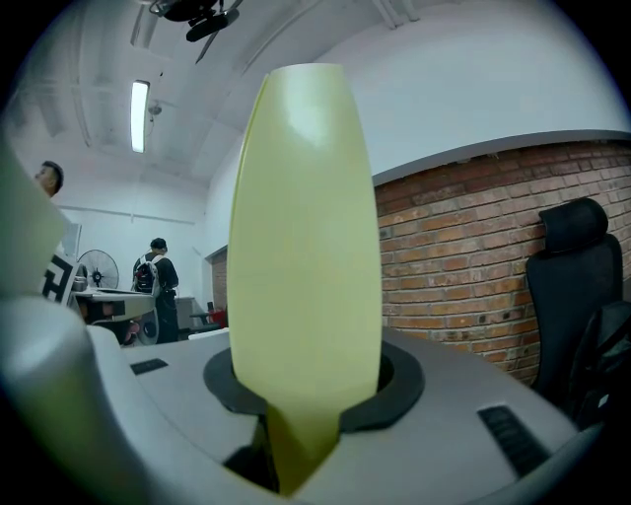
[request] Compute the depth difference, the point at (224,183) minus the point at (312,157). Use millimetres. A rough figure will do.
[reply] ~1775 mm
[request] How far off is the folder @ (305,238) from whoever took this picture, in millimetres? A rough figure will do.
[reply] ~60 mm
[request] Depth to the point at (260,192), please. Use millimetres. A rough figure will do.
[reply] ~61 mm
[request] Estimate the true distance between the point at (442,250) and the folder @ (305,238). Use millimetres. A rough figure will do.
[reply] ~682 mm
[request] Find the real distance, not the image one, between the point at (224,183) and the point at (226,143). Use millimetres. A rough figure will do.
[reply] ~703 mm
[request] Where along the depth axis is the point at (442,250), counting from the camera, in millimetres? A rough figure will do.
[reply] ~501 mm
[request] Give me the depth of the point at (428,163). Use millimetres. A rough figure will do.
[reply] ~462 mm
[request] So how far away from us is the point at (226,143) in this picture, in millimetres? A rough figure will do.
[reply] ~1813 mm
